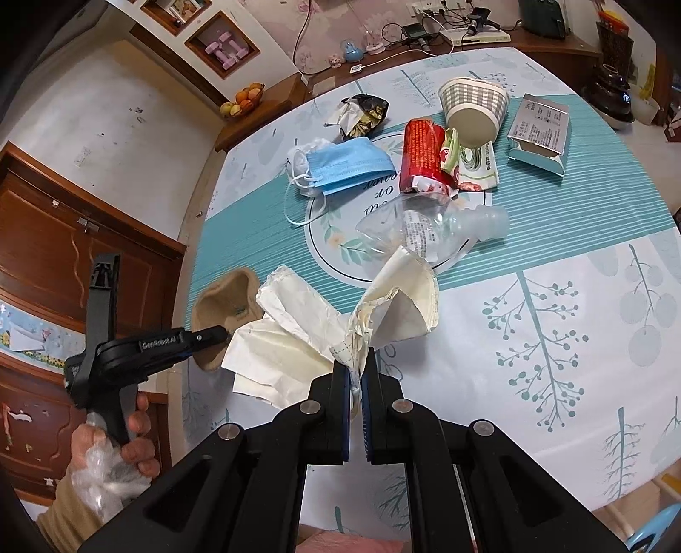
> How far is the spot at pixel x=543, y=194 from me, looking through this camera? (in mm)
177 millimetres.
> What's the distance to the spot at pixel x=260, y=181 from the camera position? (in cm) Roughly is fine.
I'd estimate 37 centimetres.
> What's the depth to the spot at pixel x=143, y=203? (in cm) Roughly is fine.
Roughly 159 centimetres from the viewpoint.
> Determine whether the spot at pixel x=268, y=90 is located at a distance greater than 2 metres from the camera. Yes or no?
No
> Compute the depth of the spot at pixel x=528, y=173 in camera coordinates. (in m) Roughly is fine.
Close to 0.19 metres.
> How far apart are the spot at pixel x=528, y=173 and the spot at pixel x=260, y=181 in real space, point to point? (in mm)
I get 365 millimetres.
